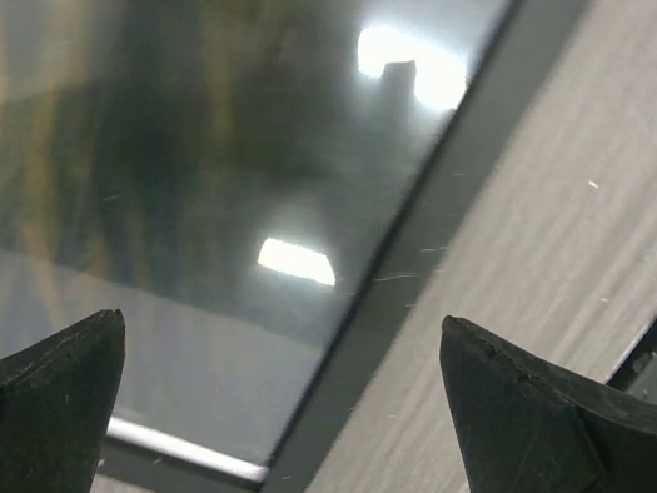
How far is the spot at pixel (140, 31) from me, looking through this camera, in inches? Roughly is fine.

Approximately 7 in.

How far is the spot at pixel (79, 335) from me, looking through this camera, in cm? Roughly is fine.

Somewhere near 12 cm.

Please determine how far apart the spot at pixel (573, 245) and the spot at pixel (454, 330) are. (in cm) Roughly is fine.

Straight line: 11 cm.

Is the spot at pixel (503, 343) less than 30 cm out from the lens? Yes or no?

yes

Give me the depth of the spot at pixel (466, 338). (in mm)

That's 128 mm.

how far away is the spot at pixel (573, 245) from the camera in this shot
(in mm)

I'd estimate 226 mm.

